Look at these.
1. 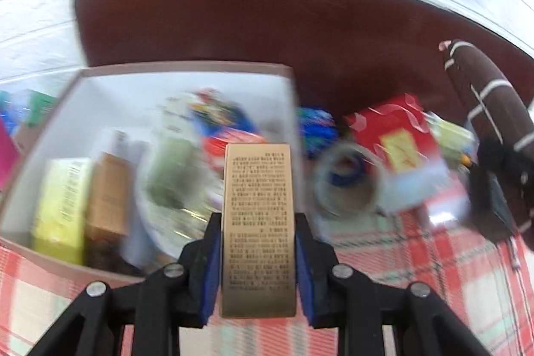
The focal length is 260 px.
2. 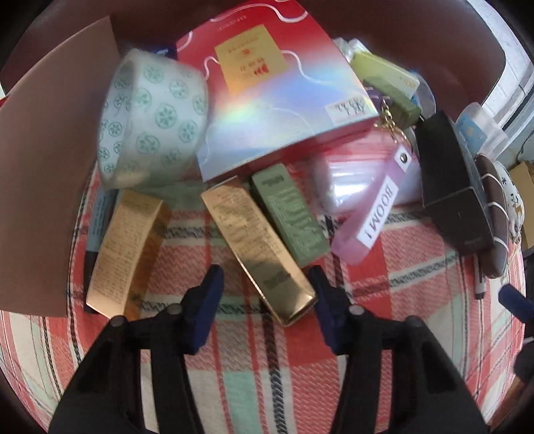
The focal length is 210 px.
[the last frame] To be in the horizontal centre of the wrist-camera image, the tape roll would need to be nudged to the right.
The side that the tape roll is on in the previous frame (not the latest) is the right.
